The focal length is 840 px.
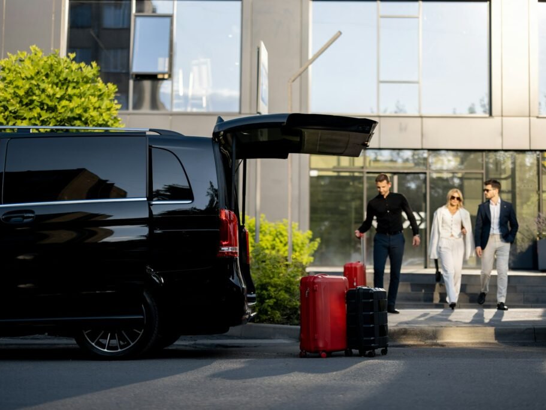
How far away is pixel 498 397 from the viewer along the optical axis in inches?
213

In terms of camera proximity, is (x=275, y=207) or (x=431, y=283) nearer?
(x=431, y=283)

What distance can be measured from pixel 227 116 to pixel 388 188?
8.12 metres

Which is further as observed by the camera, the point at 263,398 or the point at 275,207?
the point at 275,207

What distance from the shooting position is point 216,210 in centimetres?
731

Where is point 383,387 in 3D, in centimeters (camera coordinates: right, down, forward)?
(76, 125, 576)

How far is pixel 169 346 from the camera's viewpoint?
909 centimetres

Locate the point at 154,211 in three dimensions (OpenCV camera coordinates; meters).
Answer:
(-1.02, 0.06, 7.26)

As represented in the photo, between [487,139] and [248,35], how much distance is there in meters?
6.15

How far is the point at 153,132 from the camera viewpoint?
25.2 feet

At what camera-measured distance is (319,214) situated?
19765 millimetres

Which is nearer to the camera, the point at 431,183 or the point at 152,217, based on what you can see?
the point at 152,217

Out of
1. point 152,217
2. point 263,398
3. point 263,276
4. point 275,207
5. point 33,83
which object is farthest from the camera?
point 275,207

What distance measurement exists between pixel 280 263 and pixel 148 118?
953 cm

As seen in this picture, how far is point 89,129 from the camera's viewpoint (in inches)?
301

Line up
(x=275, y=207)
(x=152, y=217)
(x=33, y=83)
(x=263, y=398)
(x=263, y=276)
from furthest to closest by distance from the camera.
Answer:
(x=275, y=207)
(x=33, y=83)
(x=263, y=276)
(x=152, y=217)
(x=263, y=398)

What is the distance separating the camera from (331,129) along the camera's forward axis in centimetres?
787

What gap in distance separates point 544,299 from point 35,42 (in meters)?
12.8

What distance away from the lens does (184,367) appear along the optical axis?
6.84 metres

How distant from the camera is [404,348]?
902 centimetres

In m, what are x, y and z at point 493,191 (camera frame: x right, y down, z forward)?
(3.33, -0.20, 12.65)

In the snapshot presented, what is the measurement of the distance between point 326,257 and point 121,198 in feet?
41.8

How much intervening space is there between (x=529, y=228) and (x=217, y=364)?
14.1 metres
